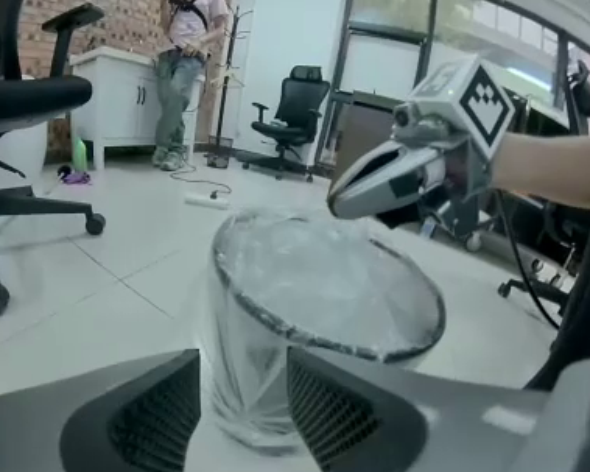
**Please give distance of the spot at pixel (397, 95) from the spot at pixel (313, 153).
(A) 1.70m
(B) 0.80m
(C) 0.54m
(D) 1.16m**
(D)

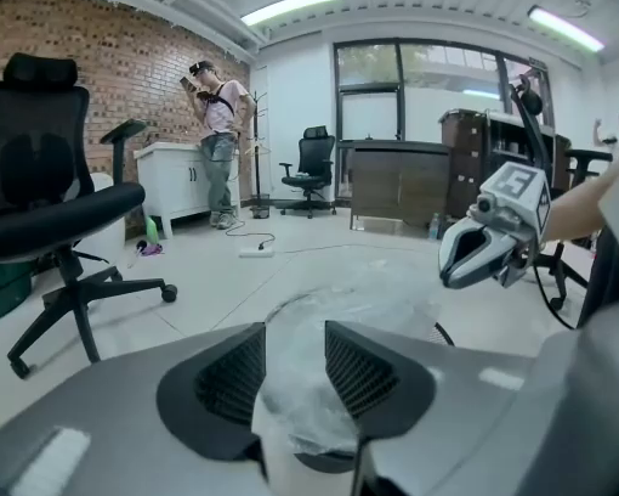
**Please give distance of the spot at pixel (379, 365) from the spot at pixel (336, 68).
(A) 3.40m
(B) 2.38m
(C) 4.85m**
(A)

